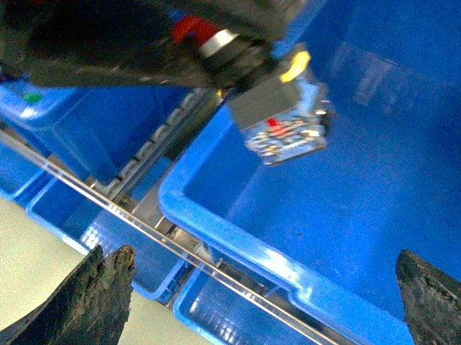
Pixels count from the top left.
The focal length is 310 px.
sideways move to the crate at (320, 222) = 9.1 cm right
the crate at (320, 222) z-depth = 37.8 cm
